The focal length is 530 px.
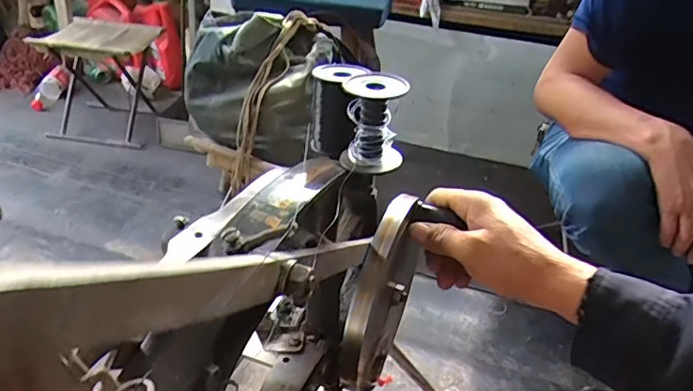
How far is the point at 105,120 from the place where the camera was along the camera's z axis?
144.0cm

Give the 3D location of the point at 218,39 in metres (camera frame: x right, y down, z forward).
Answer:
(-0.224, -0.273, 0.926)

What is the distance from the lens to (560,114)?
30.30 inches

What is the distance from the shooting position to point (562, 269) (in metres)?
0.383

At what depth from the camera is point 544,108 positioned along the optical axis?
81.4cm

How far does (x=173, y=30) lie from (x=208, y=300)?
4.962 ft

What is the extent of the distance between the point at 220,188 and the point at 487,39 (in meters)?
0.712

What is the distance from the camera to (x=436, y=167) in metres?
1.513

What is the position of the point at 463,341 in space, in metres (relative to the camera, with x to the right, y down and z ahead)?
(0.223, 0.279, 1.012)

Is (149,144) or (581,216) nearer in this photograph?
(581,216)

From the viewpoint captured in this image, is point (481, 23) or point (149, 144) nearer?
point (481, 23)

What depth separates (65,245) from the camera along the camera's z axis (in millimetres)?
1131

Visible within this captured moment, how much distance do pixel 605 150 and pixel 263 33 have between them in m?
0.576

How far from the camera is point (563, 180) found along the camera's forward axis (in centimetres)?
72.6

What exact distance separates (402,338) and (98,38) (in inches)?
39.93

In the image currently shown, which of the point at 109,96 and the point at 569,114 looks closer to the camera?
the point at 569,114

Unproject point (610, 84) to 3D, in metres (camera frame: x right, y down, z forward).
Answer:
(0.380, -0.160, 0.762)

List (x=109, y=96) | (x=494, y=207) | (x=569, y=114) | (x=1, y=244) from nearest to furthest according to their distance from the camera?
(x=494, y=207)
(x=569, y=114)
(x=1, y=244)
(x=109, y=96)

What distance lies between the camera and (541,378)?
37.06 inches

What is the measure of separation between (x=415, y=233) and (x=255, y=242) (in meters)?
0.228

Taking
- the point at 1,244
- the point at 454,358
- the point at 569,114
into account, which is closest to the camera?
the point at 569,114

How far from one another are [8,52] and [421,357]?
1458 millimetres

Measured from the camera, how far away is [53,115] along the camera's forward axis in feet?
4.873
